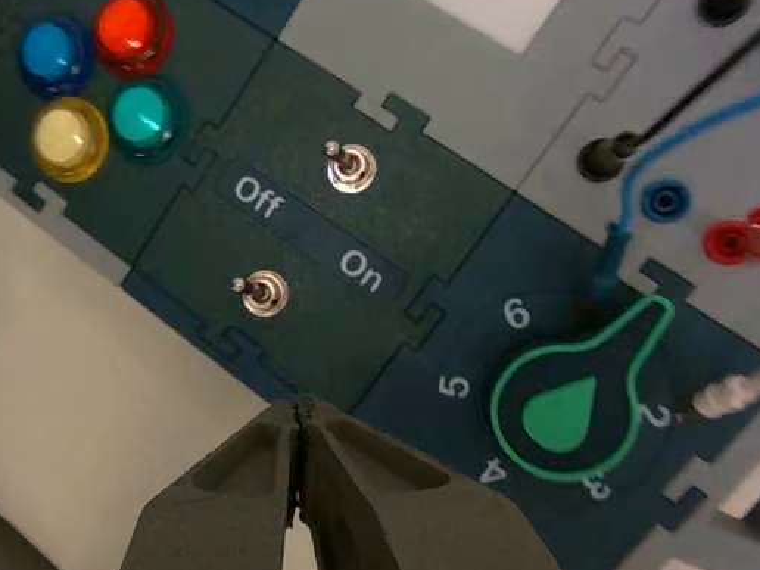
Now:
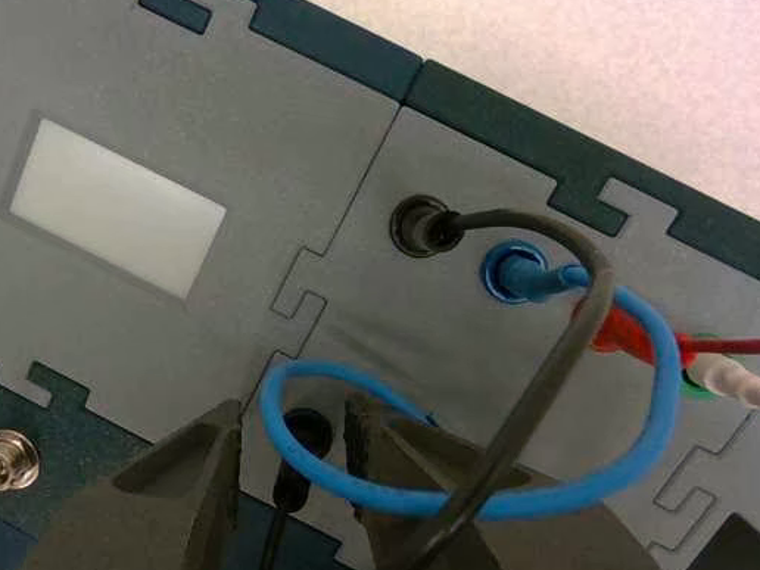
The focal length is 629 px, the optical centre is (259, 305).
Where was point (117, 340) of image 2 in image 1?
[460, 80]
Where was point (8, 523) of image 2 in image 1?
[336, 225]
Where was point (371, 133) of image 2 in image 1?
out of view
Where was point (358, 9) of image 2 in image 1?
out of view
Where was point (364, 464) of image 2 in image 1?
on the gripper
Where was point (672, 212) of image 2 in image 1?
out of view
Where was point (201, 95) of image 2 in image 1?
out of view
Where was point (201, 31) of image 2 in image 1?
out of view
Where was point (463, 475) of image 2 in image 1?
on the gripper
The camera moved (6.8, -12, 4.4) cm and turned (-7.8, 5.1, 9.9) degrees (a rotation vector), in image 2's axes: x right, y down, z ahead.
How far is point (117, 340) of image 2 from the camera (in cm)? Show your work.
Match in image 1: (460, 80)
Lens distortion: small
Without the rotation = (460, 80) rotated by (7.8, -5.1, -9.9) degrees = (360, -44)
Shift in y = -44 - 340 = -384 px
Pixels from centre = -44 - 305 = -349 px
Depth = (focal length · move down - pixels from centre · move ahead) / shift = (629 · (-12) - (-349) · 4.4) / (-384) = (-7548 - (-1535.6)) / (-384) = -6012.4 / (-384) = 15.7 cm
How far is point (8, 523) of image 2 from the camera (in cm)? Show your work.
Match in image 1: (336, 225)
Lens distortion: small
Without the rotation = (336, 225) rotated by (7.8, -5.1, -9.9) degrees = (259, 129)
Shift in y = 129 - 523 = -394 px
Pixels from centre = 129 - 305 = -176 px
Depth = (focal length · move down - pixels from centre · move ahead) / shift = (629 · (-12) - (-176) · 4.4) / (-394) = (-7548 - (-774.4)) / (-394) = -6773.6 / (-394) = 17.2 cm
